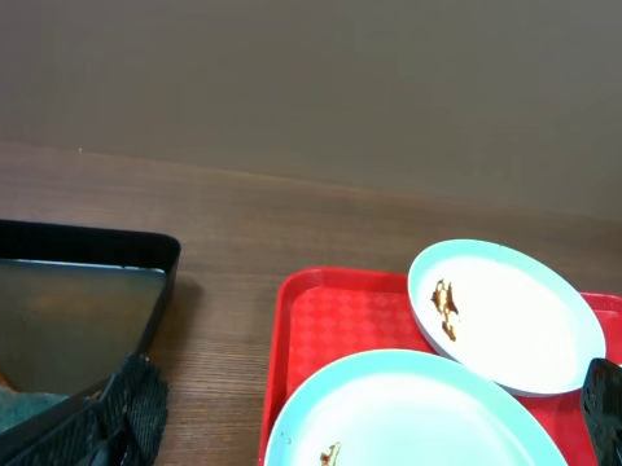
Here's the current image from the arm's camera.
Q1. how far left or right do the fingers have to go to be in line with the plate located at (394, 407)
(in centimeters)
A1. right: 1.4

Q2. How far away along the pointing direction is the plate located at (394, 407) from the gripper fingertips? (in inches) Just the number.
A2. 5.5

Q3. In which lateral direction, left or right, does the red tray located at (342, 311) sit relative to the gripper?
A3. left

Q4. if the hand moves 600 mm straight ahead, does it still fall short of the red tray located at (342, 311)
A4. no

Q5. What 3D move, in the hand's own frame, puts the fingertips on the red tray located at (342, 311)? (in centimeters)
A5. left: 2.8 / down: 15.3 / forward: 23.4

